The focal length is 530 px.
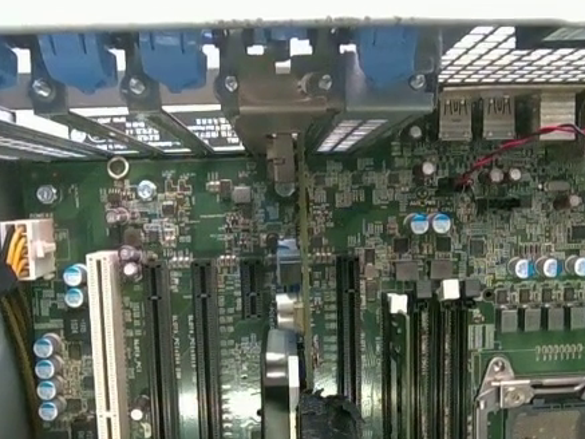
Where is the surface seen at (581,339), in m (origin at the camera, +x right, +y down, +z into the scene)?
(0.130, 0.054, 0.232)

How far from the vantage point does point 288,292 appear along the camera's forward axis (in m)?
0.169

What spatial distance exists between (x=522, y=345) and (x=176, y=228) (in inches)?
6.35

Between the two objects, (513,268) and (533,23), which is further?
(513,268)

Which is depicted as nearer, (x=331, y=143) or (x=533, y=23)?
(x=533, y=23)

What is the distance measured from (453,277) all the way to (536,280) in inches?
1.49

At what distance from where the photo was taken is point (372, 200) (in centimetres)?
22.7

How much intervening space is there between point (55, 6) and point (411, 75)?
0.237 feet

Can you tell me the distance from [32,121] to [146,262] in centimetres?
9.4

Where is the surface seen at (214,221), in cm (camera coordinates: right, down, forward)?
(-3.3, 0.1, 22.6)

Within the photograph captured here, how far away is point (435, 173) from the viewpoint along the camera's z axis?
0.226m

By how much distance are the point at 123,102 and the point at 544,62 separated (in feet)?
0.411

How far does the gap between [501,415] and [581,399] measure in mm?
38

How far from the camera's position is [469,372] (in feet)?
0.754

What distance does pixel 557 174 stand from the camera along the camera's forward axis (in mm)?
229

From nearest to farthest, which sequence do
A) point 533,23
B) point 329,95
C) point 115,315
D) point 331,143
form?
1. point 533,23
2. point 329,95
3. point 331,143
4. point 115,315

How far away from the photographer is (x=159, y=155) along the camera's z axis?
22.1cm

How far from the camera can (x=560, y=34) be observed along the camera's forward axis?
91 mm

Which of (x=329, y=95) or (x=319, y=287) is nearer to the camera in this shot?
(x=329, y=95)

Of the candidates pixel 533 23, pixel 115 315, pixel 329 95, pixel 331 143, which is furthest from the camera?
pixel 115 315

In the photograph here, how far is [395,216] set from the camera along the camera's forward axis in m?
0.228

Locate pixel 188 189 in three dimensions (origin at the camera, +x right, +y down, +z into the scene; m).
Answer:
(-0.044, -0.013, 0.225)

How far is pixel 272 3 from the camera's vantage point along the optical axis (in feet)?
0.247
